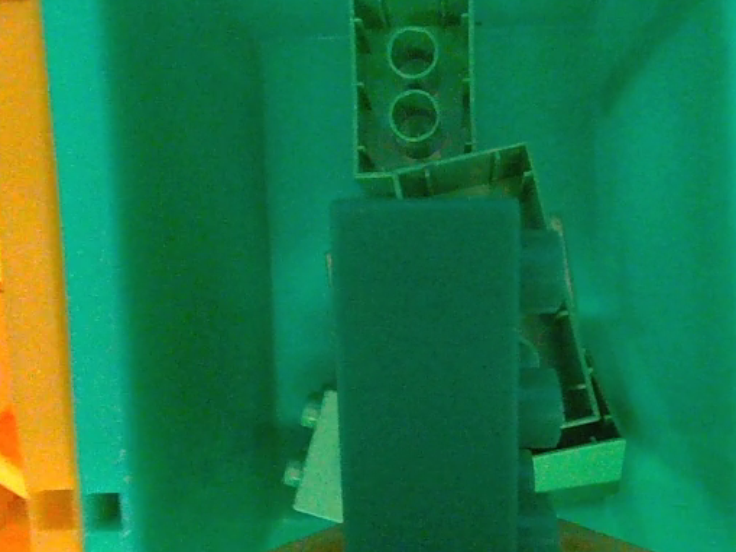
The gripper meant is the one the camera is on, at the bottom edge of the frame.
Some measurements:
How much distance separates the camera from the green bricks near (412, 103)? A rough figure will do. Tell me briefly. I'd say 0.15 metres.
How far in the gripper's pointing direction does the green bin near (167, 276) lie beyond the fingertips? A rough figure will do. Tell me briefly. That'd be 0.03 metres.
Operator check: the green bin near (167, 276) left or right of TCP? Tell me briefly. Left, no doubt.
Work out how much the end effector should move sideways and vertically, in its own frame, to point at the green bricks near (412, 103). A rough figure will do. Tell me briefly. Move 0.01 metres to the left and 0.06 metres up.
